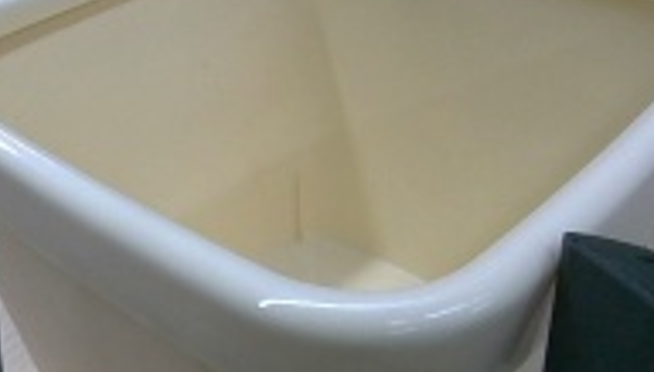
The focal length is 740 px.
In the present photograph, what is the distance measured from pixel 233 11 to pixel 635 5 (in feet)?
0.393

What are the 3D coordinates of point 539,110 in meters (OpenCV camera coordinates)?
(0.062, -0.022, 0.234)

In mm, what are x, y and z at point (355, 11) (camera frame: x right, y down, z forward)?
(9, -59, 259)

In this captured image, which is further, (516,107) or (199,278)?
(516,107)

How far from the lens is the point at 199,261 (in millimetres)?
95

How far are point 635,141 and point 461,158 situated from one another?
0.136 m

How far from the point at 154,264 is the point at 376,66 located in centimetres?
18.0

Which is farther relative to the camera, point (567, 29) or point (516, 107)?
point (516, 107)

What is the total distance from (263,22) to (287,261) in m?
0.103

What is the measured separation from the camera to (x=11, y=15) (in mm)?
189

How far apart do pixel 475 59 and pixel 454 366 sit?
0.163 m

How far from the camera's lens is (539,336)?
102 mm

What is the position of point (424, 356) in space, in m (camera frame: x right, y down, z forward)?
(0.011, 0.020, 0.089)

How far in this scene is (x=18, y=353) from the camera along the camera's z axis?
0.284 metres

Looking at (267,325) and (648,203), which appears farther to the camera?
(648,203)

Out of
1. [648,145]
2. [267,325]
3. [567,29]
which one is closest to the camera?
[267,325]

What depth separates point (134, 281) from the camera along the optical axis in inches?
4.08

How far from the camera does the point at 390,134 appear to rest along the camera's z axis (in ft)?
0.911

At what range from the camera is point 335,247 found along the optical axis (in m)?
0.318

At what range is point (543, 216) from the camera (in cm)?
10.5

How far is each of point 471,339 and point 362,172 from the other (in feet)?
0.671

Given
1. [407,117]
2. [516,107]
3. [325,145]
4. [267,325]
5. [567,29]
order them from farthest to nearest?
[325,145] → [407,117] → [516,107] → [567,29] → [267,325]

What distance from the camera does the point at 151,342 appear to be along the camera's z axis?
0.456ft
